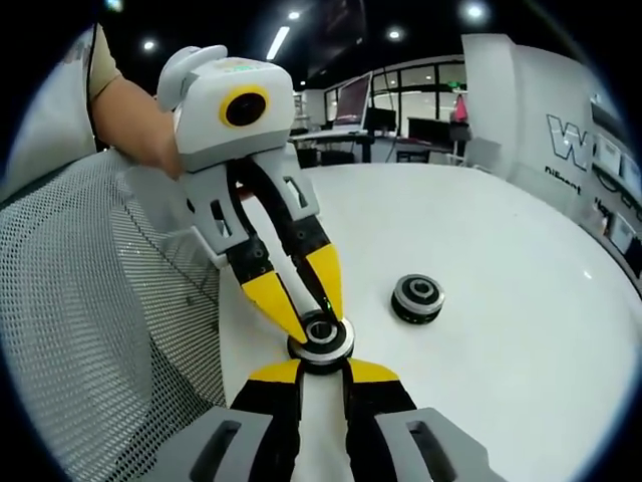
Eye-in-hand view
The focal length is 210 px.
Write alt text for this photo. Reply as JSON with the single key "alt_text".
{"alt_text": "Two grippers with yellow and black fingertips meet at a round part on a white table, with an office in the background."}
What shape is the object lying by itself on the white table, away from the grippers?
It is round, like a short disc with a hole in the middle.
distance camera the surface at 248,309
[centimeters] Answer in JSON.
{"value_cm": 16.6}
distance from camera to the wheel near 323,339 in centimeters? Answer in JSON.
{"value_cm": 12.1}
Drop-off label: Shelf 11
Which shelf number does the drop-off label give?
The label gives shelf 11.
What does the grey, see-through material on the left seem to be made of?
Woven mesh fabric
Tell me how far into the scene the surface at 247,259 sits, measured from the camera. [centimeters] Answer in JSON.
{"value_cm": 11.1}
